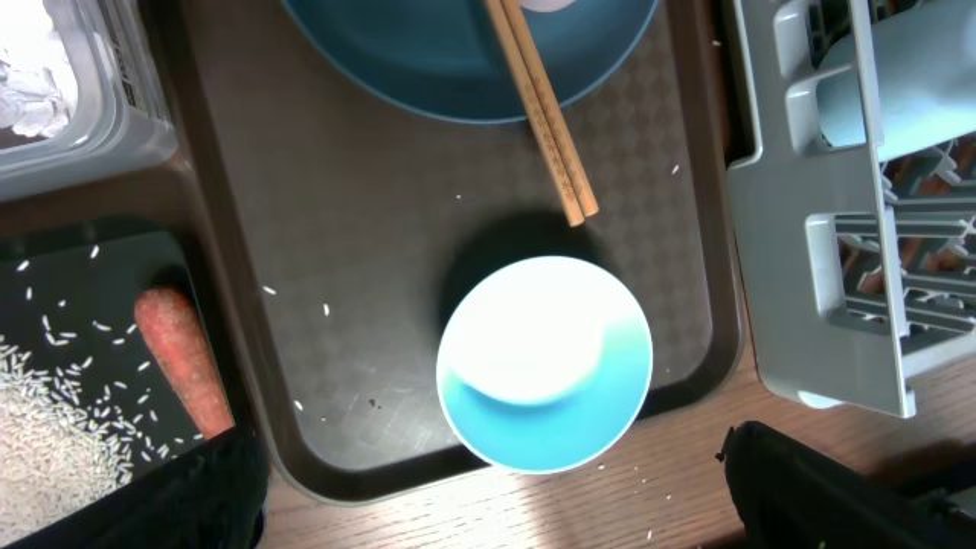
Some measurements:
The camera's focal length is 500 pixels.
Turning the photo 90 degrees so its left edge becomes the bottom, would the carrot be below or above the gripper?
below
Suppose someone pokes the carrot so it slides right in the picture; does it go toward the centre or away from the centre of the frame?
toward the centre
